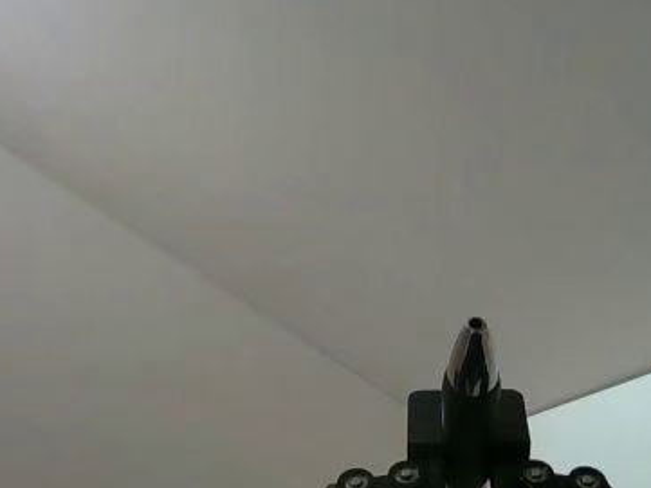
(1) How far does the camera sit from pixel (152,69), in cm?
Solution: 62.3 centimetres.
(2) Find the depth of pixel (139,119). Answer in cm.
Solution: 71.0 centimetres.
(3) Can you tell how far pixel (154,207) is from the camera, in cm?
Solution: 86.7 centimetres.
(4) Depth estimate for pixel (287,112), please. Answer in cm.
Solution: 56.3 centimetres.
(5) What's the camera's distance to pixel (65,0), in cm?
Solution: 60.9 centimetres.
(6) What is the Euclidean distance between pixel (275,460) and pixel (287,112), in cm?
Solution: 48.4 centimetres.
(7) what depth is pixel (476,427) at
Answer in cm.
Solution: 14.8 centimetres.
